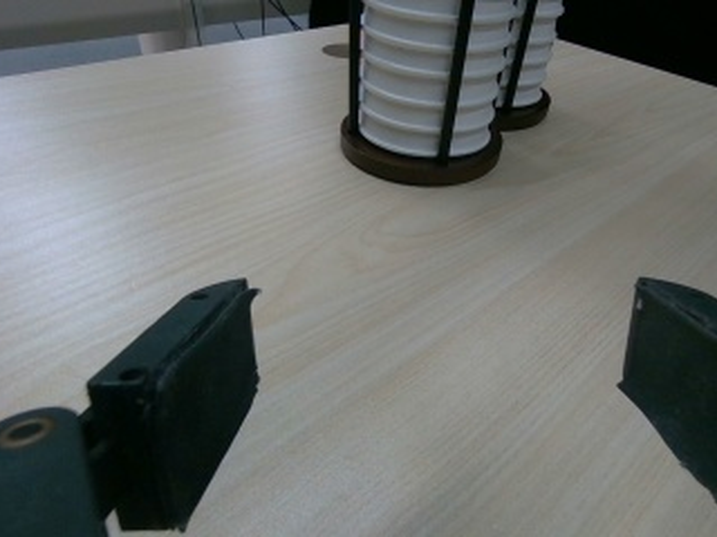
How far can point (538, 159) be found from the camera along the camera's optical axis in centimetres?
32.1

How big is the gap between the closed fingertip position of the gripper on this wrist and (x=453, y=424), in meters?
0.071

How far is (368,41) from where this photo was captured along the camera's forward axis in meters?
0.264

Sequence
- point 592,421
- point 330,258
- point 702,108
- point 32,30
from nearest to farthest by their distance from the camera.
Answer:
point 592,421, point 330,258, point 702,108, point 32,30

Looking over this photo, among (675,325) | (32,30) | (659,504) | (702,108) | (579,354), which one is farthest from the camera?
(32,30)

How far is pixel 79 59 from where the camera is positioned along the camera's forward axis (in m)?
1.582

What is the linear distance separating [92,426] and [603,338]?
188mm

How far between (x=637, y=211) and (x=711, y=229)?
0.041m

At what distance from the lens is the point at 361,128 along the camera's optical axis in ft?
0.976

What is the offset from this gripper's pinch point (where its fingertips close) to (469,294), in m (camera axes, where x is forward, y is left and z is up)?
(0.104, -0.030, -0.004)

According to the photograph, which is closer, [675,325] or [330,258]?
[675,325]

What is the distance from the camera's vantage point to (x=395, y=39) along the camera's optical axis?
0.249m

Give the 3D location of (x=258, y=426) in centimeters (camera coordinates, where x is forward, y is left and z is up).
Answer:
(16.5, 3.3, -5.2)

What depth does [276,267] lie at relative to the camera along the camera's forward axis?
0.229m

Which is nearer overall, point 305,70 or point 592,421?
point 592,421

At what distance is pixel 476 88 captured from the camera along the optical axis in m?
0.264

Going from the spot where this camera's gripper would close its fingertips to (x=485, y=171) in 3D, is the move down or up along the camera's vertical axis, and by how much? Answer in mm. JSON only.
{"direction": "up", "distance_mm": 68}

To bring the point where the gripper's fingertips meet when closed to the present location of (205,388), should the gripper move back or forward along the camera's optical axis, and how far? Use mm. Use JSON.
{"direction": "back", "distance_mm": 33}

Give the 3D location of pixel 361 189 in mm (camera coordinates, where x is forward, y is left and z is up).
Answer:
(283, -3, 46)

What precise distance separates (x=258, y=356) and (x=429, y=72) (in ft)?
0.549

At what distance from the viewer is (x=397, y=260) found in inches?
9.23

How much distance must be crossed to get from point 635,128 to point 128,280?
37.1 centimetres

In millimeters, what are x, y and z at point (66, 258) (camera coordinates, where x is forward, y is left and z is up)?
(232, 131, 5)

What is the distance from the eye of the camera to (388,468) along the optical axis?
0.153 m

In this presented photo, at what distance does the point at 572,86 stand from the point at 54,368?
451 millimetres

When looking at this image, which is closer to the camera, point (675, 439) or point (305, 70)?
point (675, 439)

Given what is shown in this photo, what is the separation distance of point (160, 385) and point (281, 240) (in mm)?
180
